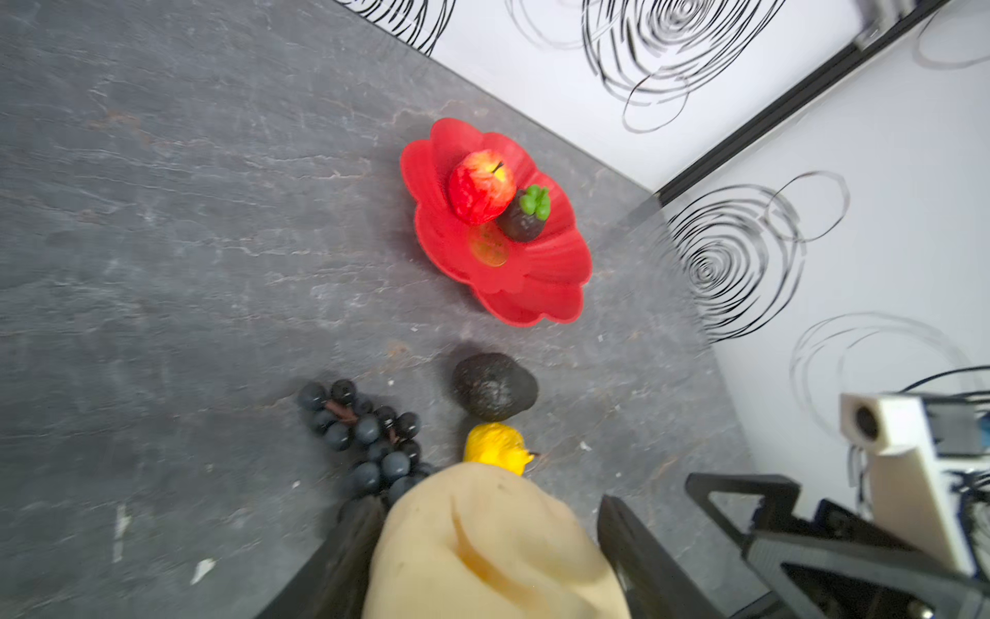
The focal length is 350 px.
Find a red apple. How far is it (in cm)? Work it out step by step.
Pixel: (482, 183)
Edges: (454, 212), (504, 165)
Size in the image = sqrt((504 - 454)^2 + (212 - 165)^2) = 69 px
Physical size ≈ 7.4 cm
Distance from the camera = focal length * physical size / size in the image = 350 * 7.4 / 69 = 37.5 cm
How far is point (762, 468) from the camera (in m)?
0.63
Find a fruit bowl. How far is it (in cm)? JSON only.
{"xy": [527, 280], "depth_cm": 43.6}
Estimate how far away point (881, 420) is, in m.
0.20
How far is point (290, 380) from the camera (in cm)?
25.3
